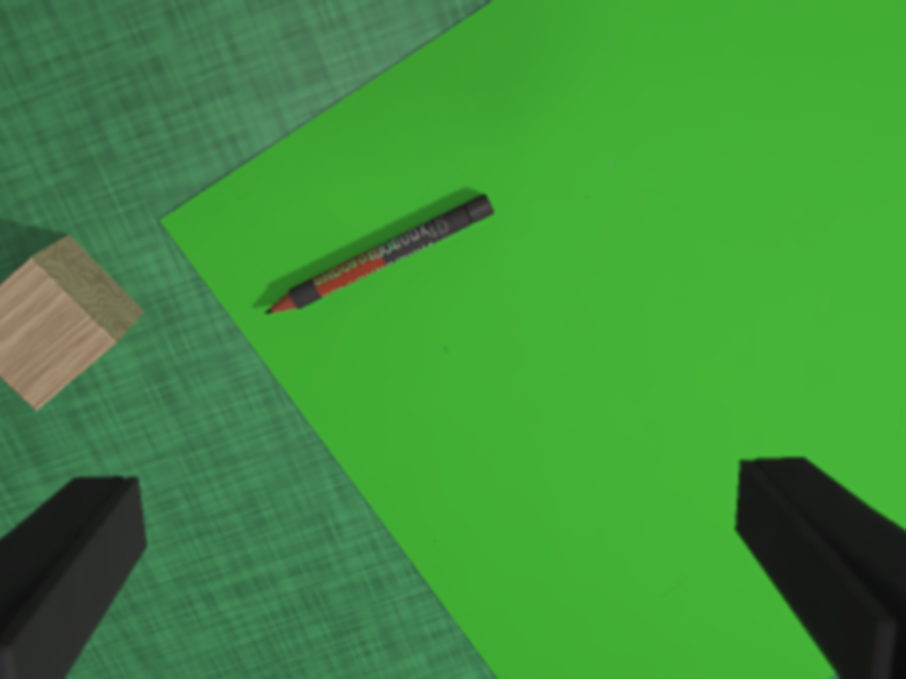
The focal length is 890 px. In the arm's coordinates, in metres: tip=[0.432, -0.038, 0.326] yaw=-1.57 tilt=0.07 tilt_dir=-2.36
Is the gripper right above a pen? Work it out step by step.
Pen: pixel (385, 253)
Spot straight below the gripper: (402, 198)
Offset right in the image ~ -0.009 m
Offset up in the image ~ -0.023 m
Image right, in the arm's axes = (cos(yaw), sin(yaw)) = (cos(-1.57), sin(-1.57)) = (0.001, -1.000)
Image up, in the arm's axes = (-sin(yaw), cos(yaw)) = (1.000, 0.001)
Move = offset right * image right + offset up * image up = -0.009 * (0.001, -1.000) + (-0.023) * (1.000, 0.001) = (-0.023, 0.009) m
New position = tip + move = (0.432, -0.038) + (-0.023, 0.009) = (0.409, -0.029) m
Length of the move = sqrt((-0.023)**2 + 0.009**2) = 0.025 m
Lined up (within 0.02 m)? 0.025 >= 0.02, so no
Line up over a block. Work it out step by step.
Block: pixel (48, 321)
Spot straight below the gripper: (402, 198)
Offset right in the image ~ -0.152 m
Offset up in the image ~ -0.039 m
Image right, in the arm's axes = (cos(yaw), sin(yaw)) = (cos(-1.57), sin(-1.57)) = (0.001, -1.000)
Image up, in the arm's axes = (-sin(yaw), cos(yaw)) = (1.000, 0.001)
Move = offset right * image right + offset up * image up = -0.152 * (0.001, -1.000) + (-0.039) * (1.000, 0.001) = (-0.039, 0.152) m
New position = tip + move = (0.432, -0.038) + (-0.039, 0.152) = (0.393, 0.114) m
Length of the move = sqrt((-0.039)**2 + 0.152**2) = 0.157 m
Lined up to begin with (within 0.02 m)? 0.157 >= 0.02, so no
